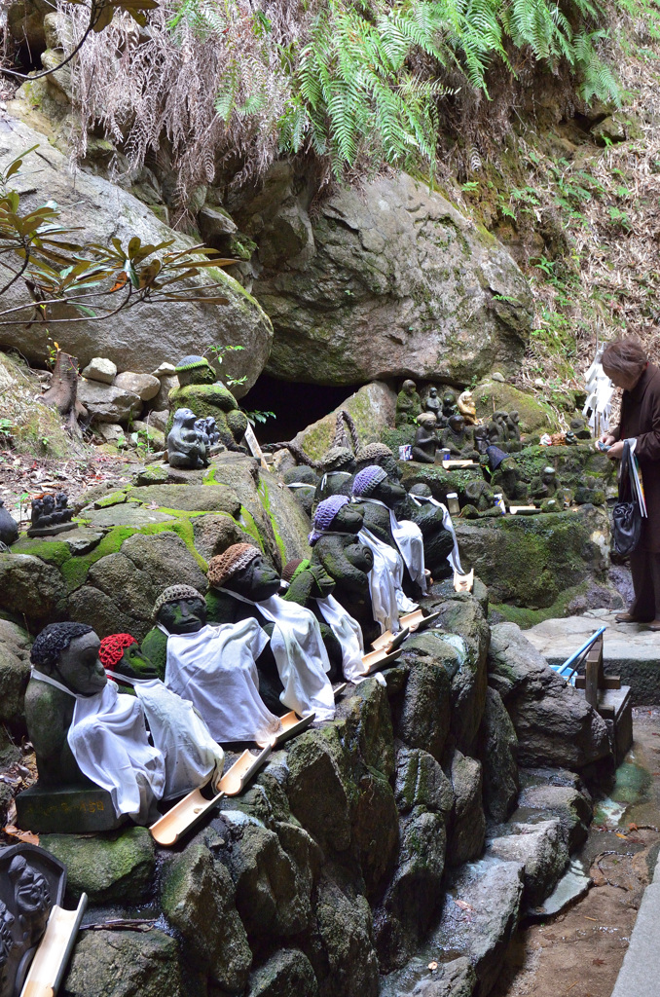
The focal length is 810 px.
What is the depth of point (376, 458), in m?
4.949
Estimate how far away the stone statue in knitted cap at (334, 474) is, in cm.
512.5
